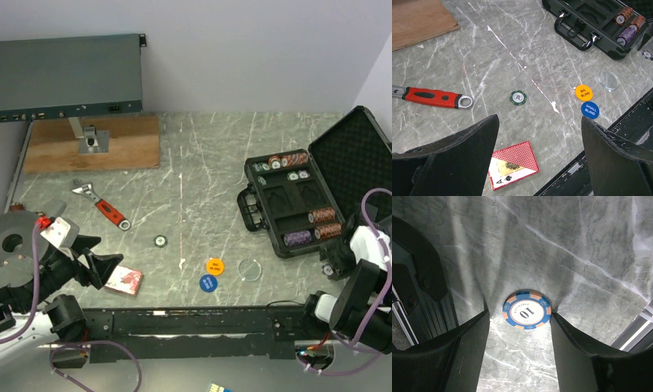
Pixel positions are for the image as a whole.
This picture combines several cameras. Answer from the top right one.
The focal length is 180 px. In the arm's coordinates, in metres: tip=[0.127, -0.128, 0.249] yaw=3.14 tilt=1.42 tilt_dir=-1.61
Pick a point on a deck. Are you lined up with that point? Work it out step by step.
Deck: pixel (513, 164)
Where the gripper would land, going straight down: (515, 164)
Offset right in the image ~ -0.003 m
Offset up in the image ~ 0.000 m
Image right, in the arm's axes = (cos(yaw), sin(yaw)) = (cos(3.14), sin(3.14)) = (-1.000, 0.002)
Image up, in the arm's axes = (-sin(yaw), cos(yaw)) = (-0.002, -1.000)
Move = offset right * image right + offset up * image up = -0.003 * (-1.000, 0.002) + 0.000 * (-0.002, -1.000) = (0.003, 0.000) m
Target = tip + move = (0.127, -0.128) + (0.003, 0.000) = (0.130, -0.128) m
Length of the move = sqrt(0.003**2 + 0.000**2) = 0.003 m
Lined up (within 0.02 m)? 0.003 < 0.02, so yes
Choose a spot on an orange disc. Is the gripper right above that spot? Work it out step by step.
Orange disc: pixel (583, 92)
Where the gripper would land, going straight down: (515, 164)
Offset right in the image ~ 0.163 m
Offset up in the image ~ 0.191 m
Image right, in the arm's axes = (cos(yaw), sin(yaw)) = (cos(3.14), sin(3.14)) = (-1.000, 0.002)
Image up, in the arm's axes = (-sin(yaw), cos(yaw)) = (-0.002, -1.000)
Move = offset right * image right + offset up * image up = 0.163 * (-1.000, 0.002) + 0.191 * (-0.002, -1.000) = (-0.163, -0.191) m
Target = tip + move = (0.127, -0.128) + (-0.163, -0.191) = (-0.036, -0.319) m
Length of the move = sqrt((-0.163)**2 + (-0.191)**2) = 0.251 m
Lined up (within 0.02 m)? 0.251 >= 0.02, so no
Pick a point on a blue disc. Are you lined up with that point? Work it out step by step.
Blue disc: pixel (589, 110)
Where the gripper would land, going straight down: (515, 164)
Offset right in the image ~ 0.175 m
Offset up in the image ~ 0.142 m
Image right, in the arm's axes = (cos(yaw), sin(yaw)) = (cos(3.14), sin(3.14)) = (-1.000, 0.002)
Image up, in the arm's axes = (-sin(yaw), cos(yaw)) = (-0.002, -1.000)
Move = offset right * image right + offset up * image up = 0.175 * (-1.000, 0.002) + 0.142 * (-0.002, -1.000) = (-0.175, -0.142) m
Target = tip + move = (0.127, -0.128) + (-0.175, -0.142) = (-0.048, -0.270) m
Length of the move = sqrt((-0.175)**2 + (-0.142)**2) = 0.225 m
Lined up (within 0.02 m)? 0.225 >= 0.02, so no
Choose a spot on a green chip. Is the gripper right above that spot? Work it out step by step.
Green chip: pixel (519, 97)
Where the gripper would land, going straight down: (515, 164)
Offset right in the image ~ -0.005 m (measured in the arm's xy plane; from this camera angle, the point appears right of the landing spot)
Offset up in the image ~ 0.154 m
Image right, in the arm's axes = (cos(yaw), sin(yaw)) = (cos(3.14), sin(3.14)) = (-1.000, 0.002)
Image up, in the arm's axes = (-sin(yaw), cos(yaw)) = (-0.002, -1.000)
Move = offset right * image right + offset up * image up = -0.005 * (-1.000, 0.002) + 0.154 * (-0.002, -1.000) = (0.005, -0.154) m
Target = tip + move = (0.127, -0.128) + (0.005, -0.154) = (0.132, -0.282) m
Length of the move = sqrt(0.005**2 + (-0.154)**2) = 0.154 m
Lined up (within 0.02 m)? 0.154 >= 0.02, so no
